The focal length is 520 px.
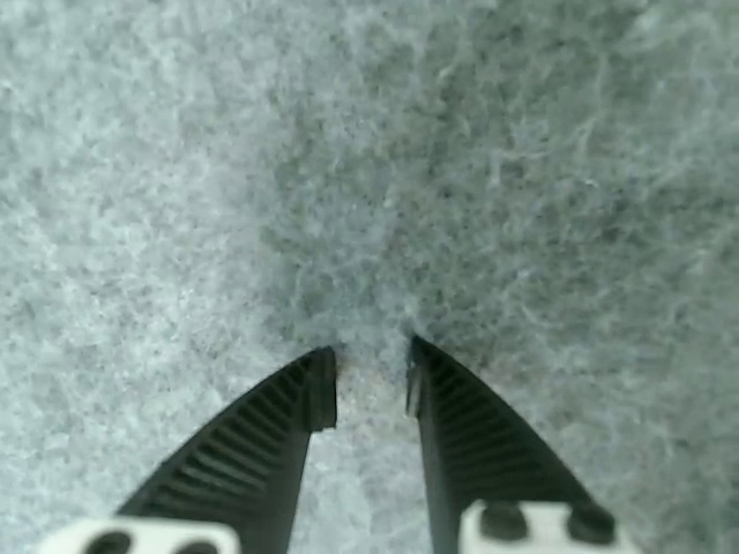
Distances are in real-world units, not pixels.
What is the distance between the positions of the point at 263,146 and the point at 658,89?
0.097 m

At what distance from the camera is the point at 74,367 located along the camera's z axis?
0.154m

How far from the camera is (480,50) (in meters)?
0.123

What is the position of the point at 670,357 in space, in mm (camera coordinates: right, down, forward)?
(87, 22, 150)

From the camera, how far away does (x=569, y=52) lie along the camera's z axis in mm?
124

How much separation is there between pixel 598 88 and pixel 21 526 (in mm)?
221

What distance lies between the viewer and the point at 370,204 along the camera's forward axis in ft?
0.450

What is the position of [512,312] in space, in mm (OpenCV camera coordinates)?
(41, 9, 147)

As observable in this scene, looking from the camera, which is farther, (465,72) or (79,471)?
(79,471)

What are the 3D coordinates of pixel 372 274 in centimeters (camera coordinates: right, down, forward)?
(0.2, -0.1, 14.5)

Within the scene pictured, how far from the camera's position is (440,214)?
0.138 meters

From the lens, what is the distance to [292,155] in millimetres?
132

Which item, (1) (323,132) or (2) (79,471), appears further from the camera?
(2) (79,471)

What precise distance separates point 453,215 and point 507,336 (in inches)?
1.56

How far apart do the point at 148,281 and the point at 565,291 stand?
0.115 m

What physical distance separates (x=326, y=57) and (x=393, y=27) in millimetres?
17

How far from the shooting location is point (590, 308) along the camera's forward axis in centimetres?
14.6

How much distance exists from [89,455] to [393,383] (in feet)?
0.320

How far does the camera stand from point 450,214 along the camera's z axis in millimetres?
138

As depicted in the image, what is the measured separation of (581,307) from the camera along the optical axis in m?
0.146
